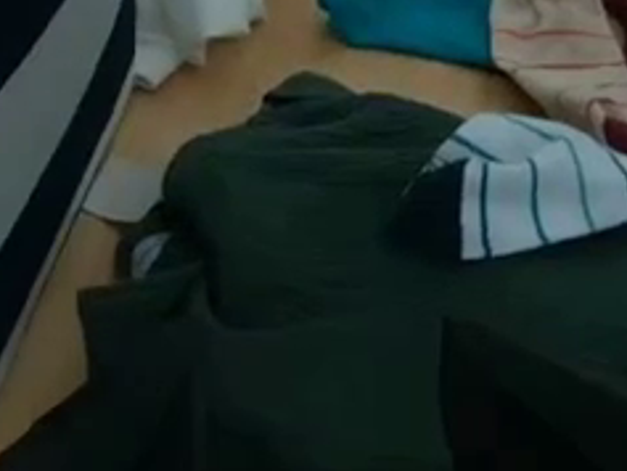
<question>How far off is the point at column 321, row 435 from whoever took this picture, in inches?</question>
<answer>Approximately 11.4 inches</answer>
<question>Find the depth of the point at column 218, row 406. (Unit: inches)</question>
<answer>Approximately 11.6 inches</answer>
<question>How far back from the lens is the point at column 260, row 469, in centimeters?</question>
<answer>Approximately 29.0 centimeters</answer>
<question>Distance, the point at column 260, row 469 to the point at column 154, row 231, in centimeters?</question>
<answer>Approximately 12.8 centimeters</answer>
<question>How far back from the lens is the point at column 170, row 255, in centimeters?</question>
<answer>Approximately 34.7 centimeters</answer>
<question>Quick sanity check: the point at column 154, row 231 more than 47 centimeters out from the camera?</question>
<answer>No</answer>
